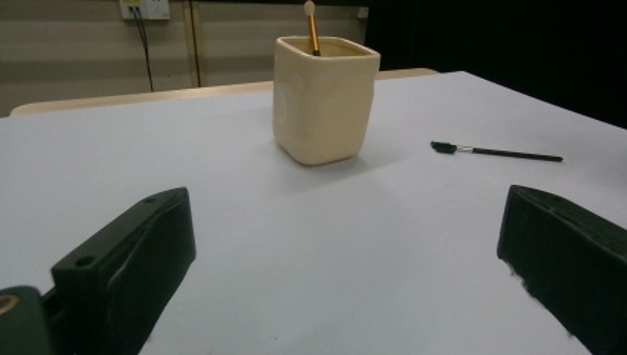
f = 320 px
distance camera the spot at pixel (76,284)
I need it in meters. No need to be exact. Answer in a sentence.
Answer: In this image, the depth of the spot at pixel (76,284) is roughly 0.05 m.
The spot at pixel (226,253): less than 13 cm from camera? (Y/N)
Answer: N
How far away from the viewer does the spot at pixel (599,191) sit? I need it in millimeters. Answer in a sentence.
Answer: Seen from the camera, the spot at pixel (599,191) lies at a depth of 343 mm.
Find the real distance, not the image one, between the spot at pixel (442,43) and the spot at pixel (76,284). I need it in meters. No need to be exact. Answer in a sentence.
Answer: The distance from the spot at pixel (442,43) to the spot at pixel (76,284) is 1.54 m.
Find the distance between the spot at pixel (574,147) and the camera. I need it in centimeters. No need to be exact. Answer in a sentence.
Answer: The camera sees the spot at pixel (574,147) at a depth of 43 cm.
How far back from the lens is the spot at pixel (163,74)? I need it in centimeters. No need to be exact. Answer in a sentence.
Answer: The estimated depth of the spot at pixel (163,74) from the camera is 138 cm.
